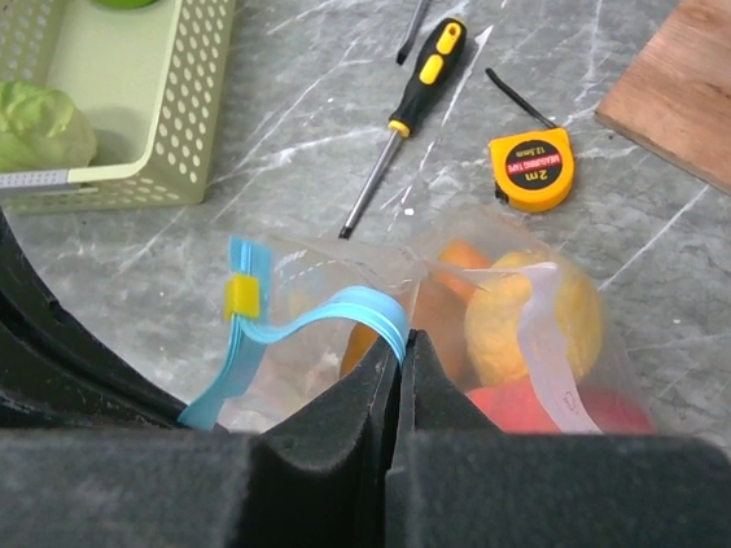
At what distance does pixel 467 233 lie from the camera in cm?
40.1

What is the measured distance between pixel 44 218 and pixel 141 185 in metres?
0.144

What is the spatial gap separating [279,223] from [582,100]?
0.253 meters

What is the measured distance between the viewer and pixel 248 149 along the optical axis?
1.589 feet

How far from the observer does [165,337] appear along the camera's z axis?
454 millimetres

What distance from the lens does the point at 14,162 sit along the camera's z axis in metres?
0.447

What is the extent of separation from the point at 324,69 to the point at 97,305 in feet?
0.889

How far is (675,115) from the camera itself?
373 millimetres

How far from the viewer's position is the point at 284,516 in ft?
0.137

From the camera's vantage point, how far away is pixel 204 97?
1.565ft

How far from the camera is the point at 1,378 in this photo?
15.5cm

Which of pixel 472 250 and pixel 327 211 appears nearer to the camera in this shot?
pixel 472 250

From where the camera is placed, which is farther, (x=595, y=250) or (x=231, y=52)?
(x=231, y=52)

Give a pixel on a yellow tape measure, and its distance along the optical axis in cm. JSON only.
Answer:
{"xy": [529, 166], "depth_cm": 38.5}

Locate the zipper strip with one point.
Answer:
(335, 312)

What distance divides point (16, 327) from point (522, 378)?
0.620 ft

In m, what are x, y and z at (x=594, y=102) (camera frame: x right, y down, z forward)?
(0.173, -0.130, 0.407)

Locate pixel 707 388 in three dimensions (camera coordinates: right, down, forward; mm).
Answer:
(214, 72, 330)
